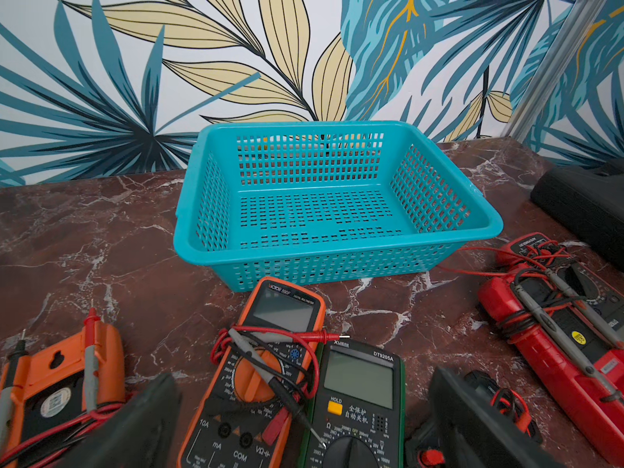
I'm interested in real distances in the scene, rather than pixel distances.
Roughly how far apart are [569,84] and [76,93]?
1.00 metres

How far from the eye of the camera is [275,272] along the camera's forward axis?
0.30m

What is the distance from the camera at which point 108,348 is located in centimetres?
24.2

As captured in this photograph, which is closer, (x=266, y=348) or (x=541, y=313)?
(x=266, y=348)

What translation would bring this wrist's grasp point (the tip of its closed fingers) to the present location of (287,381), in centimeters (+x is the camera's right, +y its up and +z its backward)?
(-1.8, -6.6, -12.5)

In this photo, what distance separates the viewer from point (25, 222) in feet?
1.25

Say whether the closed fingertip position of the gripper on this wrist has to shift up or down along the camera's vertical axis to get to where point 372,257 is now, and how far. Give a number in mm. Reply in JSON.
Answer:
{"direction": "up", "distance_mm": 25}

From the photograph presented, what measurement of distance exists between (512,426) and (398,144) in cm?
45.1

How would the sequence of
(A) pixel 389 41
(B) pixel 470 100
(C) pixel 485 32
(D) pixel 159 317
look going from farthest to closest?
1. (B) pixel 470 100
2. (C) pixel 485 32
3. (A) pixel 389 41
4. (D) pixel 159 317

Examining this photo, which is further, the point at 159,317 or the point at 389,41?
the point at 389,41

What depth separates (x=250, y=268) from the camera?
10.94 inches

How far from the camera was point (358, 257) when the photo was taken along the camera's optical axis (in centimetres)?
29.6

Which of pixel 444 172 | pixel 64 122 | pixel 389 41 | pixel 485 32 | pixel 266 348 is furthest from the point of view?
pixel 485 32

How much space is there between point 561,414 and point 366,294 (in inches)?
8.54

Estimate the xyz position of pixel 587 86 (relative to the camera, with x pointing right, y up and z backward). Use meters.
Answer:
(0.606, 0.304, -0.592)

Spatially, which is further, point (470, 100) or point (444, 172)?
point (470, 100)

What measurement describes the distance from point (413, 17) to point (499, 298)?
485mm

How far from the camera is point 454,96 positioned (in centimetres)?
62.7

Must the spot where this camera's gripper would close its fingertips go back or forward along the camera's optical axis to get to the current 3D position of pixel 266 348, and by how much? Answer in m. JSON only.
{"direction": "forward", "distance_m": 0.137}

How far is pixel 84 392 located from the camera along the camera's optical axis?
21.1cm

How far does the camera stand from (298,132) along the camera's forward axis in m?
0.42

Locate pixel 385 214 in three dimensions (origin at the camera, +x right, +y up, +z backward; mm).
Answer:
(125, 31, -450)

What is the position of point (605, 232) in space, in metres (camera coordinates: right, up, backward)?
(0.453, 0.003, -0.418)

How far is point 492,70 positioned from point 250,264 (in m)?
0.70

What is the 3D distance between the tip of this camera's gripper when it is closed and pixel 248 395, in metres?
0.15

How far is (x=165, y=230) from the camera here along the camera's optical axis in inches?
15.42

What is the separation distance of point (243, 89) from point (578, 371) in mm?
572
